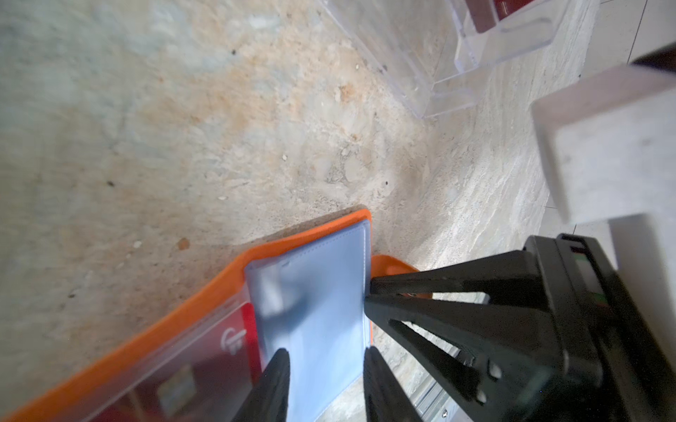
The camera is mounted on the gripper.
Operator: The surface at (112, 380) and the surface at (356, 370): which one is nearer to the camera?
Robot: surface at (112, 380)
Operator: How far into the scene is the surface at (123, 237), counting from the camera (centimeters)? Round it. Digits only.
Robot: 7
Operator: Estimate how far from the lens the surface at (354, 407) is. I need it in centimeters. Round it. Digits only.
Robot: 18
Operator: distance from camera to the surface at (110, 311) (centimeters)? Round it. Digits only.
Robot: 7
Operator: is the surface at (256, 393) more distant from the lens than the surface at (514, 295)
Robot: no
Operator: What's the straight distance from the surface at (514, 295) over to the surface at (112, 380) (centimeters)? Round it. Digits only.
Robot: 16
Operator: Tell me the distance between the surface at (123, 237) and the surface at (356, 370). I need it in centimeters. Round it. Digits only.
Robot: 14
